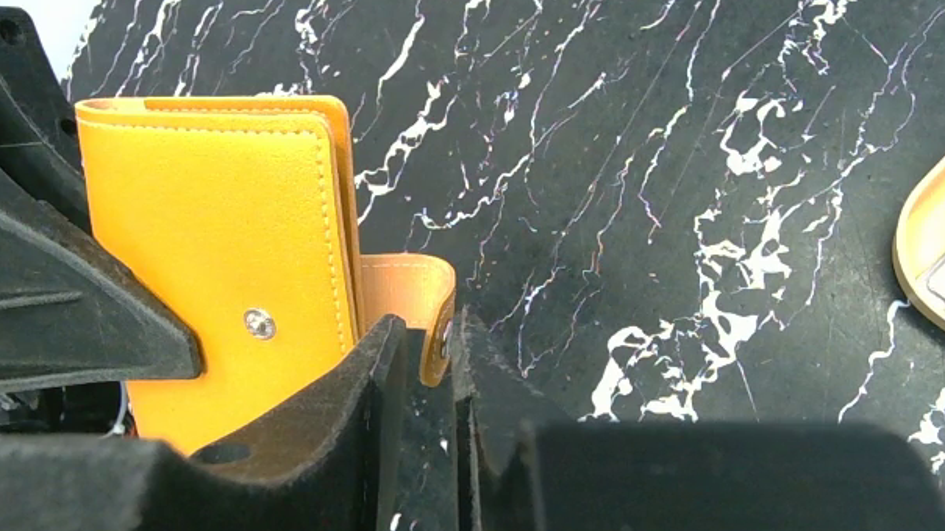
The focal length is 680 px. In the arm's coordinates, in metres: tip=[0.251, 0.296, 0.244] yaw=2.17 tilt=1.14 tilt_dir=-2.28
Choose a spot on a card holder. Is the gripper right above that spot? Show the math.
Card holder: at (217, 172)
Where the gripper would land: (660, 356)
Offset right in the picture ≈ -0.038 m
Offset up in the picture ≈ 0.035 m
Picture right, in the arm's axes = (cos(yaw), sin(yaw)) = (cos(2.17), sin(2.17)) = (-0.564, 0.826)
Picture up, in the arm's axes = (-sin(yaw), cos(yaw)) = (-0.826, -0.564)
Move = offset right × picture right + offset up × picture up = -0.038 × (-0.564, 0.826) + 0.035 × (-0.826, -0.564) = (-0.007, -0.051) m
New position = tip + move = (0.251, 0.296) + (-0.007, -0.051) = (0.244, 0.245) m
Distance to move = √((-0.007)² + (-0.051)²) = 0.051 m
Lined up (within 0.02 m)? 0.051 ≥ 0.02, so no
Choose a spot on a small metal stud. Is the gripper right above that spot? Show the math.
Small metal stud: at (258, 320)
Where the gripper would land: (660, 356)
Offset right in the picture ≈ -0.042 m
Offset up in the picture ≈ 0.004 m
Picture right, in the arm's axes = (cos(yaw), sin(yaw)) = (cos(2.17), sin(2.17)) = (-0.564, 0.826)
Picture up, in the arm's axes = (-sin(yaw), cos(yaw)) = (-0.826, -0.564)
Move = offset right × picture right + offset up × picture up = -0.042 × (-0.564, 0.826) + 0.004 × (-0.826, -0.564) = (0.020, -0.037) m
New position = tip + move = (0.251, 0.296) + (0.020, -0.037) = (0.271, 0.259) m
Distance to move = √(0.020² + (-0.037)²) = 0.042 m
Lined up (within 0.02 m)? 0.042 ≥ 0.02, so no
